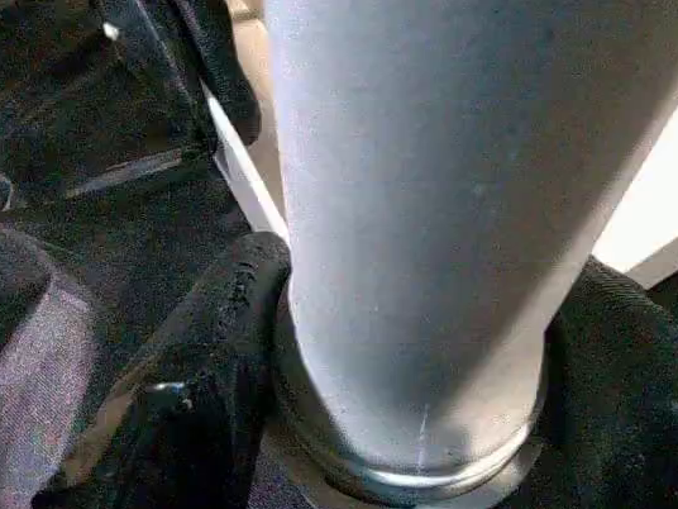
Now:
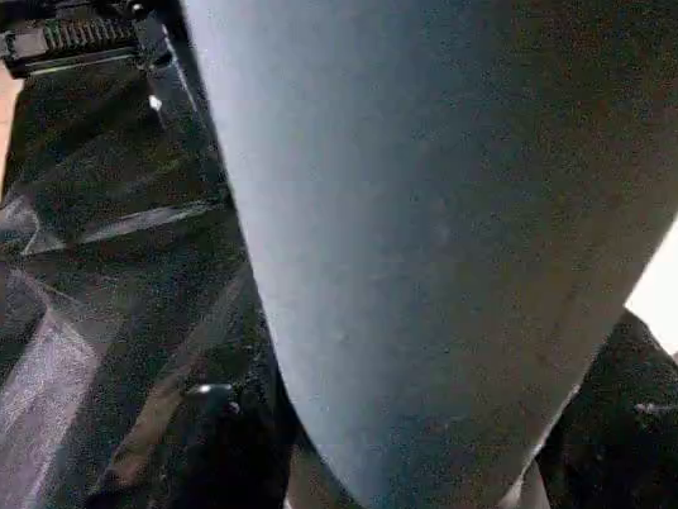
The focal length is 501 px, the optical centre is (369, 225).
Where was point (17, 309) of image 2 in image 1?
[9, 268]
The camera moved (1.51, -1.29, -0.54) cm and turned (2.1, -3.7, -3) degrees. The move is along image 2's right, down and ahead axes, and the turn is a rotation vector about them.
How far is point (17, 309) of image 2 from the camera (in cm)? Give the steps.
Same point in image 1: (9, 268)
Lens distortion: small
Corrected for the turn = (9, 268) rotated by (-2.1, 3.7, 3) degrees = (53, 267)
Disparity in y = 267 - 309 = -42 px
Pixels from centre = 267 - 225 = 42 px
Depth = (focal length * move down - pixels from centre * move ahead) / disparity = (501 * (-1.29) - 42 * (-0.54)) / (-42) = (-646.29 - (-22.68)) / (-42) = -623.61 / (-42) = 14.8 cm
